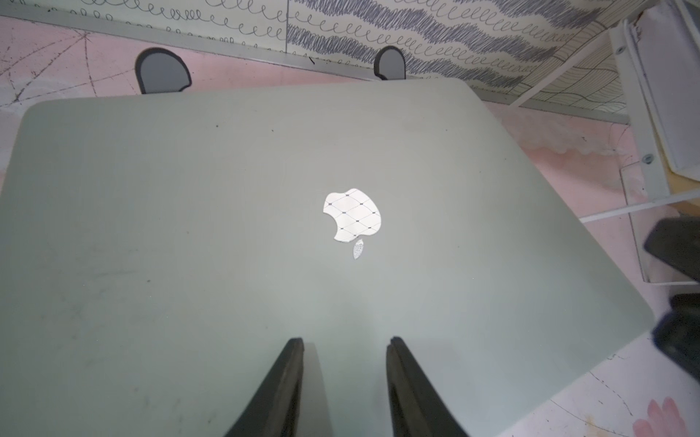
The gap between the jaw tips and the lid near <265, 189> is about 8.6 centimeters.
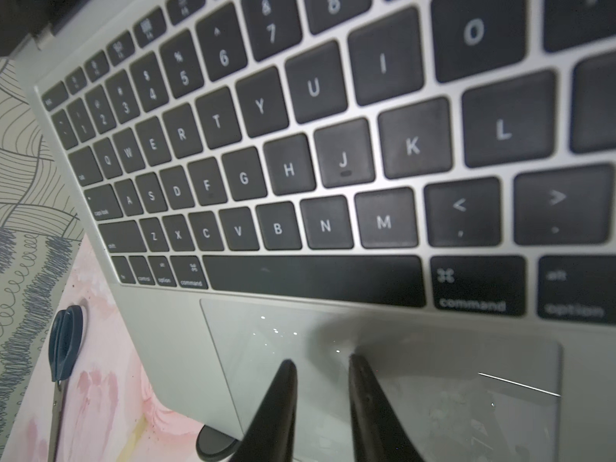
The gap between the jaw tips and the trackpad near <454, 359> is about 4.5 centimeters.
